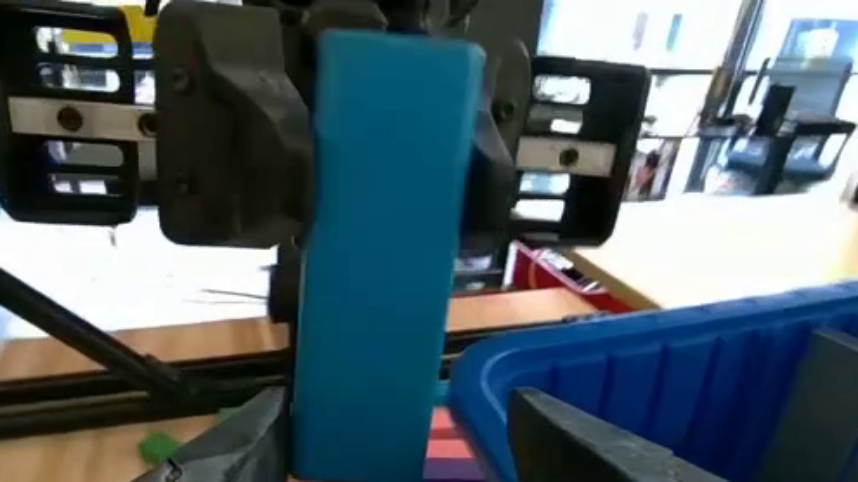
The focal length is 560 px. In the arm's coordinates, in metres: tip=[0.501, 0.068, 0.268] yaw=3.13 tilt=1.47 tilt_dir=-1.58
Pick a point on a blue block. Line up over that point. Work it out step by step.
Blue block: at (399, 84)
Going straight down, the gripper lands at: (404, 408)
Error right in the picture ≈ -0.004 m
Error up in the picture ≈ 0.002 m
Picture right, in the arm's axes = (cos(yaw), sin(yaw)) = (cos(3.13), sin(3.13)) = (-1.000, 0.012)
Picture up, in the arm's axes = (-sin(yaw), cos(yaw)) = (-0.012, -1.000)
Move = error right × picture right + error up × picture up = -0.004 × (-1.000, 0.012) + 0.002 × (-0.012, -1.000) = (0.004, -0.002) m
Goal = tip + move = (0.501, 0.068) + (0.004, -0.002) = (0.505, 0.066) m
Distance to move = √(0.004² + (-0.002)²) = 0.004 m
Lined up before the move (within 0.02 m)? 0.004 < 0.02, so yes
